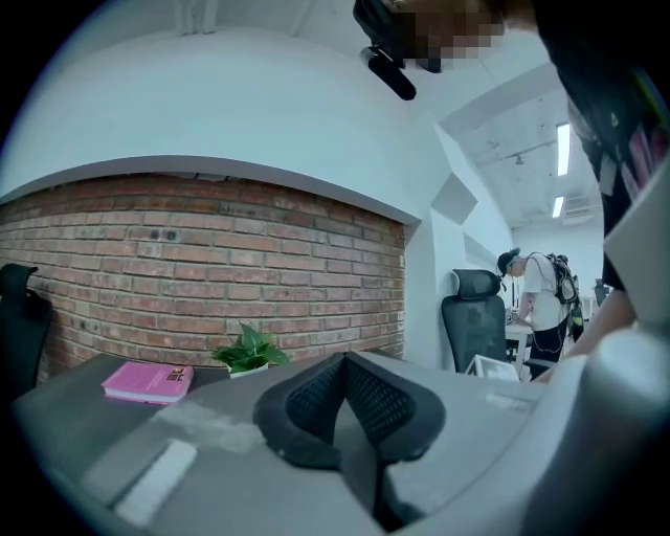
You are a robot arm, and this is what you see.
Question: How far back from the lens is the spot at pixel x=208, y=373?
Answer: ~36.8 centimeters

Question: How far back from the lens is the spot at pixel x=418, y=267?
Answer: ~76.5 centimeters

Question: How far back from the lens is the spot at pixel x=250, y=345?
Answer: ~32.2 centimeters

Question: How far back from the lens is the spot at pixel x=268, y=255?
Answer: ~52.7 centimeters

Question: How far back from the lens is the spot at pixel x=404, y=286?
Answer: ~83.2 centimeters

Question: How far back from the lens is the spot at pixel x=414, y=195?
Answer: ~74.2 centimeters

